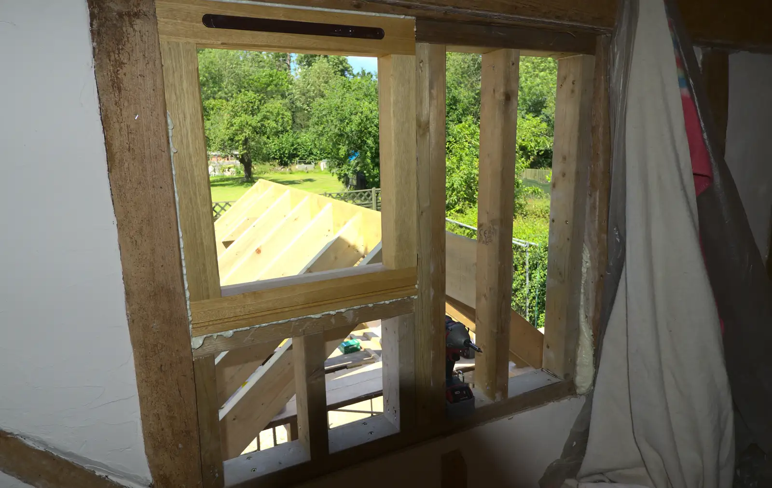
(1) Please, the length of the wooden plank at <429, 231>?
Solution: ~3 feet
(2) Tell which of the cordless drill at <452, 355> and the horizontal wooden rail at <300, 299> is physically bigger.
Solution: the horizontal wooden rail
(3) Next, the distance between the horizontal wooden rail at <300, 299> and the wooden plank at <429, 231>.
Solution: ~1 foot
